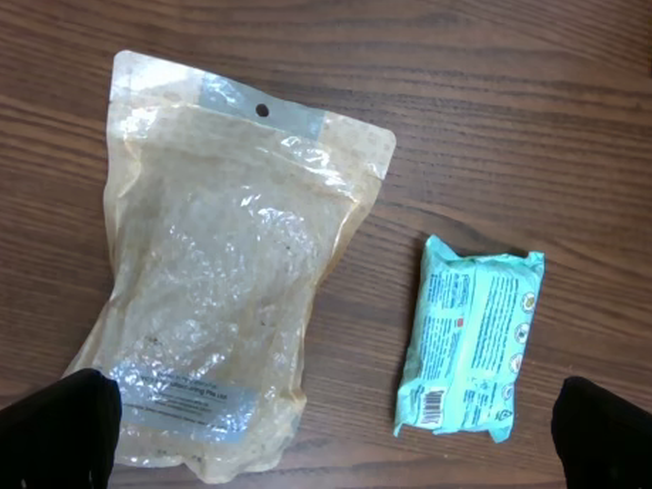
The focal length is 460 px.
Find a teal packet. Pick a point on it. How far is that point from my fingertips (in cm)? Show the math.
Where the fingertips would meet: pixel (325, 397), depth ≈ 9.5 cm
Teal packet: pixel (479, 289), depth ≈ 27.5 cm
Forward = object depth - fingertip depth = 27.5 - 9.5 = 18.0 cm
Right of the fingertips ≈ 9.0 cm
Down from the fingertips ≈ -0.1 cm
Distance = √(forward² + right² + down²) = √(18.0² + 9.0² + (-0.1)²) = 20.1 cm
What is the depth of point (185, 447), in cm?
25.5
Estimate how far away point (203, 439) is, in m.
0.26
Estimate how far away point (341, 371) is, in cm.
29.8
